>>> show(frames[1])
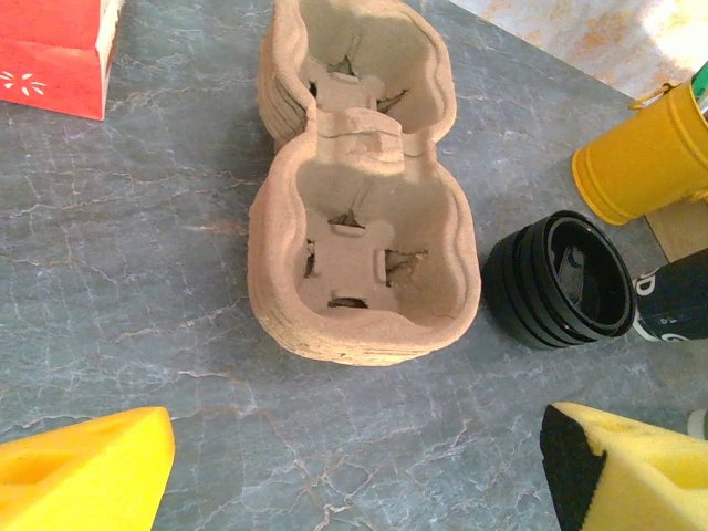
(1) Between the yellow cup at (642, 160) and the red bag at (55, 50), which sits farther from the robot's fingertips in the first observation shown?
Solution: The yellow cup
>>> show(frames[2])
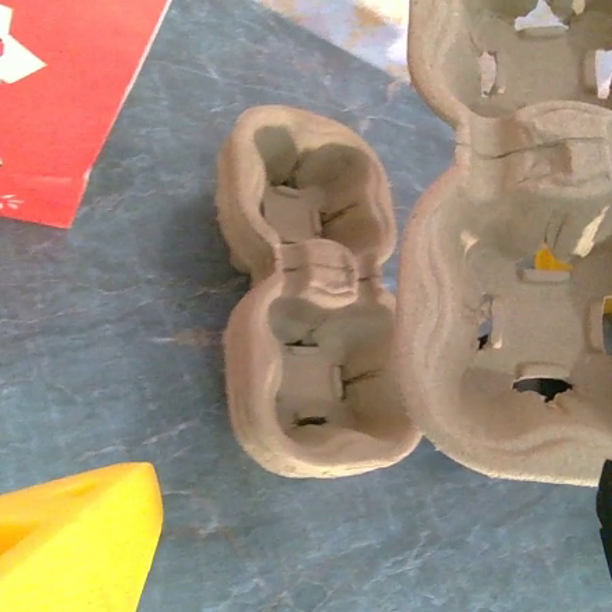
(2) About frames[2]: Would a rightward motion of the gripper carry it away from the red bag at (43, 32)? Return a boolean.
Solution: True
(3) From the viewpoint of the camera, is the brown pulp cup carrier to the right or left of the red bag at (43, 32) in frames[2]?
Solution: Right
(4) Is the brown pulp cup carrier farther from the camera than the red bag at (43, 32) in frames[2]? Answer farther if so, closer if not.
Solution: Farther
